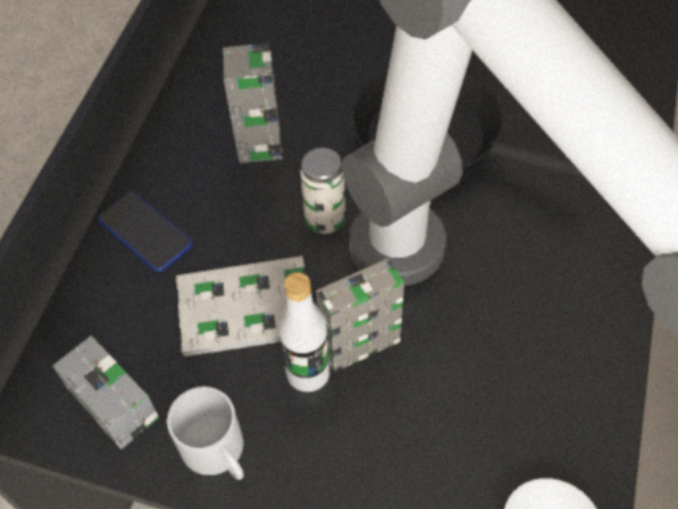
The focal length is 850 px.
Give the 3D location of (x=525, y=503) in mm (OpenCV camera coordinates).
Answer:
(228, 306, 1061)

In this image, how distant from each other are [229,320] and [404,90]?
17.71 inches

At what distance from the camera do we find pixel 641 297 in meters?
1.238

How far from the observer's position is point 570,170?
129.2cm

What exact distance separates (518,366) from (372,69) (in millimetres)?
612

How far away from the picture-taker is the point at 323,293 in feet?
3.495

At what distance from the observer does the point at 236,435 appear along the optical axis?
1072 mm

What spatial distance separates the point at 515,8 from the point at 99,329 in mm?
755

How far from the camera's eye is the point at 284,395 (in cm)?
116.2

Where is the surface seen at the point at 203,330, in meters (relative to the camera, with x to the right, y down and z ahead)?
(-0.196, 0.110, 1.208)

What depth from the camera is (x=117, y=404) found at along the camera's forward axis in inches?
42.52

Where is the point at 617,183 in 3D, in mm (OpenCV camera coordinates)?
(255, -65, 808)

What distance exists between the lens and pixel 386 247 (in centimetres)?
123.2

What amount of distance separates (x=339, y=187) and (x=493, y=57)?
45.9cm

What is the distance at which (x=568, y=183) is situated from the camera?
1.357m

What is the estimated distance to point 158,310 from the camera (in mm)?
1244
